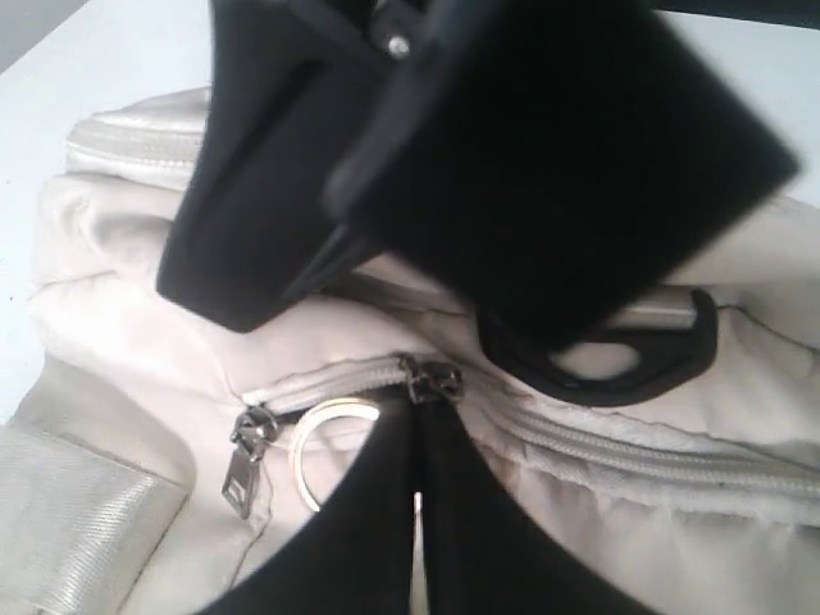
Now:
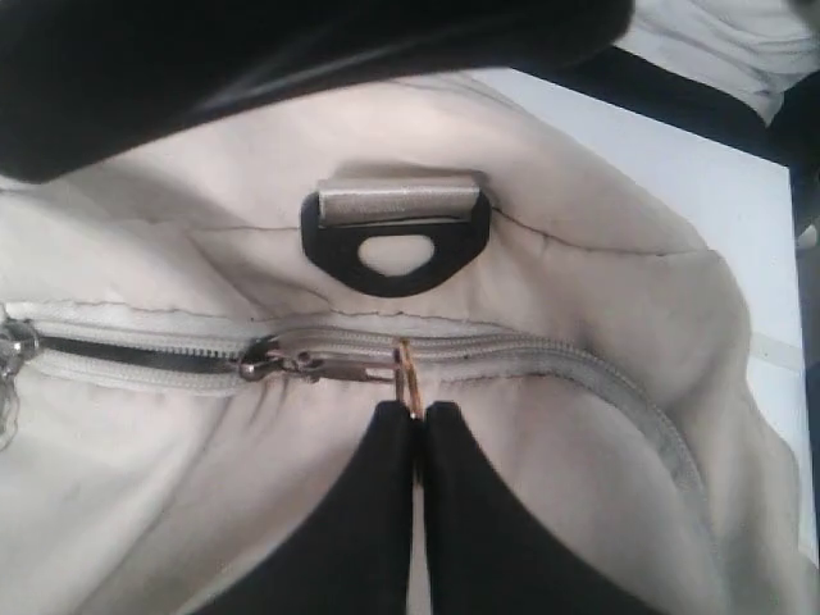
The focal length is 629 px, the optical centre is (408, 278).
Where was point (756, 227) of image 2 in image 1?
out of view
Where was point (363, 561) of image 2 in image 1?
on the gripper
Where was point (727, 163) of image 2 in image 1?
out of view
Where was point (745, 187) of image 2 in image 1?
out of view
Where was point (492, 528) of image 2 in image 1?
on the gripper
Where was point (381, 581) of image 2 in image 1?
on the gripper
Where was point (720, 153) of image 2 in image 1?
out of view
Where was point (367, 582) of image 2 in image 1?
on the gripper
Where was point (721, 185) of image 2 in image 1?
out of view
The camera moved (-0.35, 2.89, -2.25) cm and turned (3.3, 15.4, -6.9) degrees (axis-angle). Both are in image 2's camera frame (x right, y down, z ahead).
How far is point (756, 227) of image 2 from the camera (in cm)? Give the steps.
Same point in image 1: out of view, so can't triangulate
Depth by eye ≈ 46.7 cm
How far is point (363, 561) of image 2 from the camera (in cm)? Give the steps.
Same point in image 1: it moves with the camera, so can't triangulate
Depth by eye ≈ 6.8 cm
